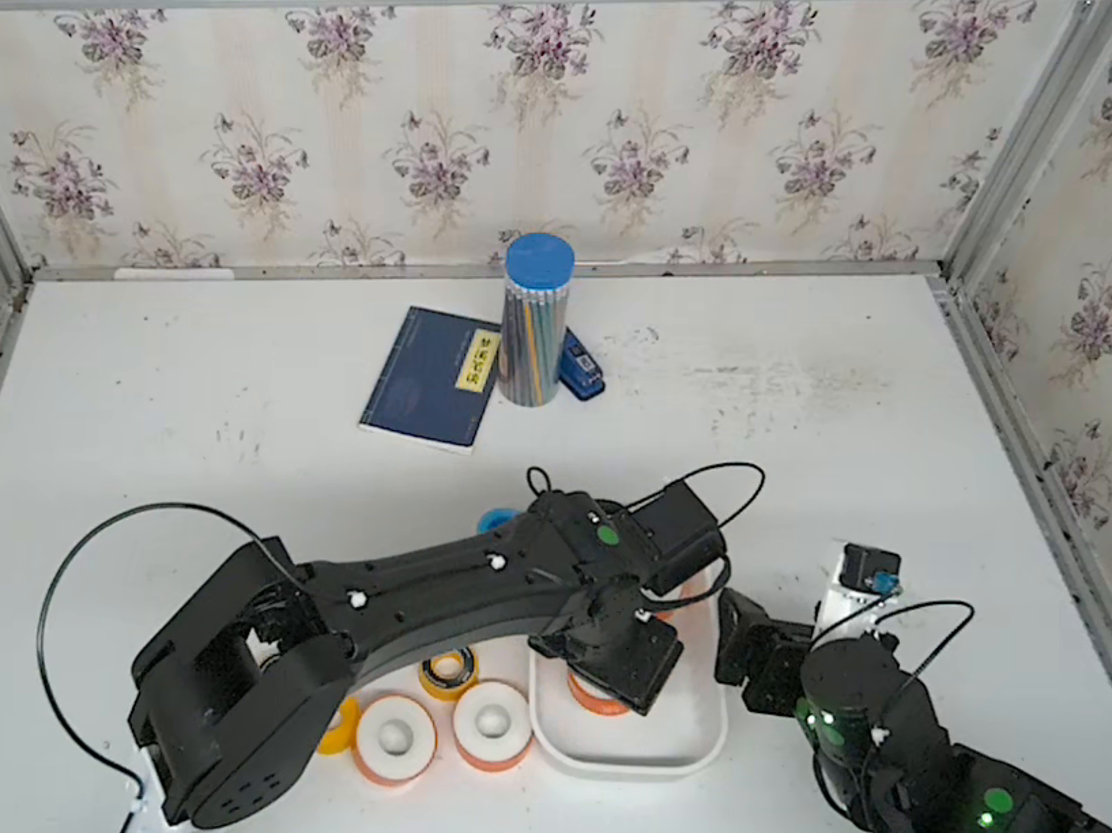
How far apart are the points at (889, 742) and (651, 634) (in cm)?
20.9
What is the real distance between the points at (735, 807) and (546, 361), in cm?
45.6
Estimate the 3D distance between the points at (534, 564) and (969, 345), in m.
0.845
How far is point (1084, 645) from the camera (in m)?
0.934
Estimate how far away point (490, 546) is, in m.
0.587
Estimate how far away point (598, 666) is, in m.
0.754
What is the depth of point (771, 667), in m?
0.718
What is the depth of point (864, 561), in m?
0.693
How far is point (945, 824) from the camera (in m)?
0.589
